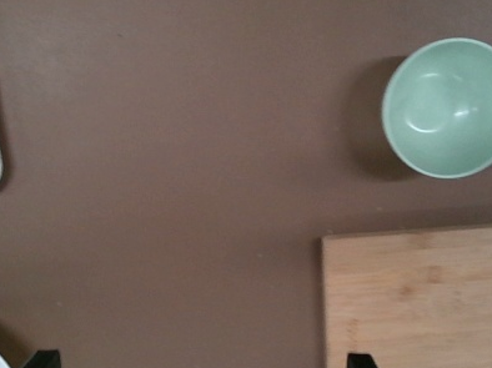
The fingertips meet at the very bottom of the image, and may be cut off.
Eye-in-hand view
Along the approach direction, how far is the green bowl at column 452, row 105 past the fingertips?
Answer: about 30.0 cm
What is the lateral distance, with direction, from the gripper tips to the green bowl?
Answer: 21.3 cm to the right
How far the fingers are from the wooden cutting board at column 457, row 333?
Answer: about 42.1 cm
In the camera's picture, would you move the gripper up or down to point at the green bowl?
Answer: up
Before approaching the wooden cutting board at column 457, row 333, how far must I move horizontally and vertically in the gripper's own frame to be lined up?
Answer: 24.0 cm to the right, 12.9 cm down
